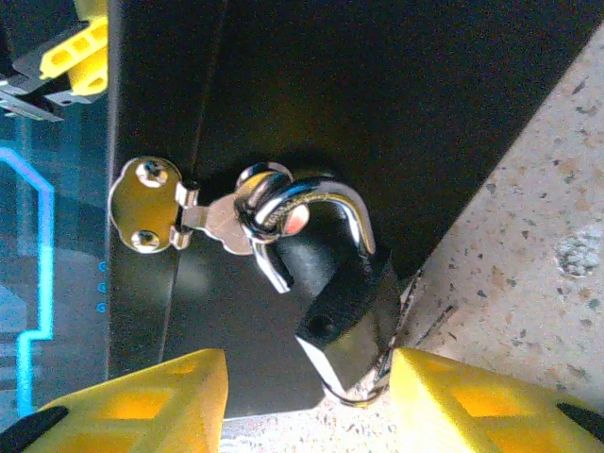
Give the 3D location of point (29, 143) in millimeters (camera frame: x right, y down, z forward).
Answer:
(-377, -119, 504)

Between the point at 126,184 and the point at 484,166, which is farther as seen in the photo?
the point at 484,166

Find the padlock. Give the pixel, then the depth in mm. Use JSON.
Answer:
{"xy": [349, 321], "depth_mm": 87}

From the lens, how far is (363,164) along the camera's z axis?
79 millimetres

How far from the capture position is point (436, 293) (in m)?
0.106

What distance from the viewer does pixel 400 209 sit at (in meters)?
0.091

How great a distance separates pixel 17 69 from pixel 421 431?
8.45 inches

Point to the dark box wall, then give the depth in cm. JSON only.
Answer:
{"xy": [377, 94], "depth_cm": 7.0}

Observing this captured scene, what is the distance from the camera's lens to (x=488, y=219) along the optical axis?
92 mm

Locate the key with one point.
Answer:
(357, 392)

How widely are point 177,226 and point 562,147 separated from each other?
0.081m

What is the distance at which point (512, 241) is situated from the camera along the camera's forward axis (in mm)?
86

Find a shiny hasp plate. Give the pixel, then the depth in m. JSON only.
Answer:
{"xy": [146, 203], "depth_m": 0.071}

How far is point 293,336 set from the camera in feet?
0.387

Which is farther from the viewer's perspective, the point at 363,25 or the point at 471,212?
the point at 471,212

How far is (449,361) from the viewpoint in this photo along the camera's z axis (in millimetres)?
80

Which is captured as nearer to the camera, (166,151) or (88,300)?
(166,151)

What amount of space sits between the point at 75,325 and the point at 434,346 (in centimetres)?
64.7

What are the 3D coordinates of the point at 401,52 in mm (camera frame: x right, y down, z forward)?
(18, -32, 66)

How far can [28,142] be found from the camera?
50.3 centimetres

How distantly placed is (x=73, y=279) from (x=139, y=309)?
0.583 metres
